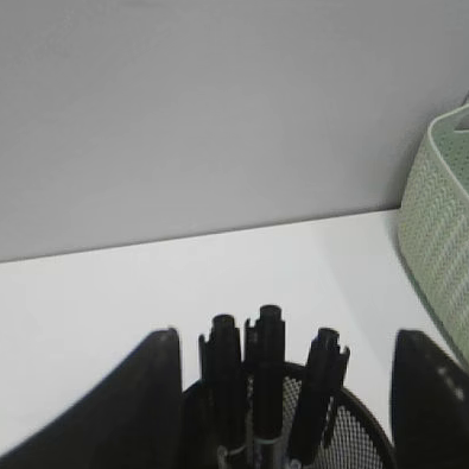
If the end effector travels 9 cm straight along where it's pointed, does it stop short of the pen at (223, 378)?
No.
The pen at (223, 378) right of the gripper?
No.
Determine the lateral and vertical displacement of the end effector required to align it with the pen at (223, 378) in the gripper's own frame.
Left: 1.9 cm, then down: 4.7 cm.
